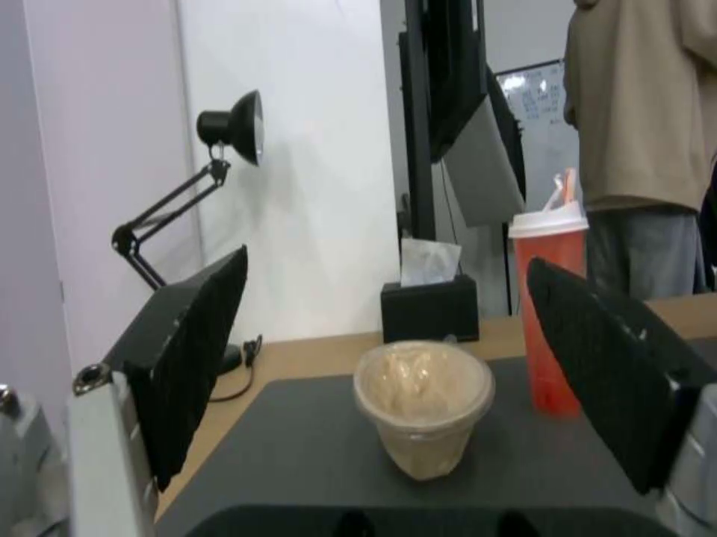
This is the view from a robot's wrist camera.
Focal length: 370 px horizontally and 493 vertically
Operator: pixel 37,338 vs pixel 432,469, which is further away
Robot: Pixel 37,338.
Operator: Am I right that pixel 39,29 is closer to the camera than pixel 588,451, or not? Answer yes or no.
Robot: No.
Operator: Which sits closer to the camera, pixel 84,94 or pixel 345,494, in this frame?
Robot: Pixel 345,494.
